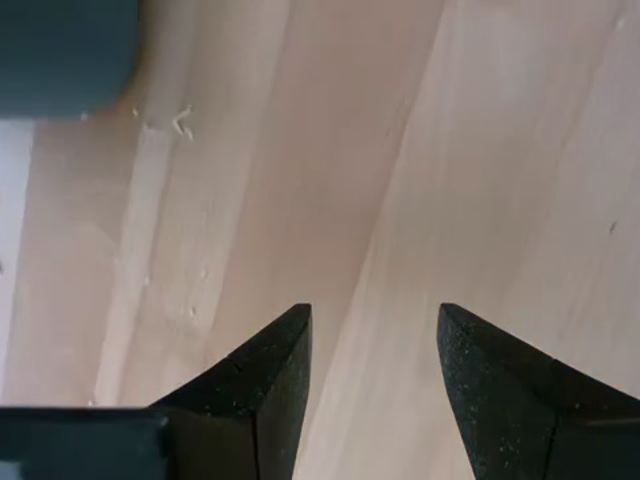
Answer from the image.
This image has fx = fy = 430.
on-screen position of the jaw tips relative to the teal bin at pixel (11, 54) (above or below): below
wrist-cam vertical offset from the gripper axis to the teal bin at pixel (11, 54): up 64 millimeters
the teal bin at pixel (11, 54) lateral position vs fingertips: left 91 millimeters
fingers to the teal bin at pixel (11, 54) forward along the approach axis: 20 millimeters
